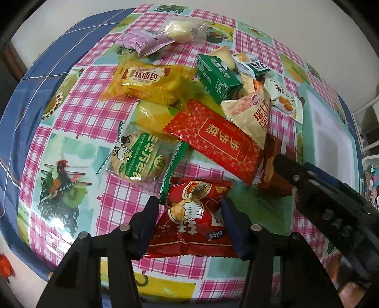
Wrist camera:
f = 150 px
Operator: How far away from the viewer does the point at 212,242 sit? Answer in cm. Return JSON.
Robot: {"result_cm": 9.1}
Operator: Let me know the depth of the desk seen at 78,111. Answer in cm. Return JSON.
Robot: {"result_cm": 14.9}
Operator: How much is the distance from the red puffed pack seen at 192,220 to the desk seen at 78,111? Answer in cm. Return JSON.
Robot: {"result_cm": 19.7}
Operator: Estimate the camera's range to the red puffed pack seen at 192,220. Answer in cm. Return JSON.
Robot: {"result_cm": 9.7}
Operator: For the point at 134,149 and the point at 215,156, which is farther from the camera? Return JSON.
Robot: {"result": "point at 215,156"}
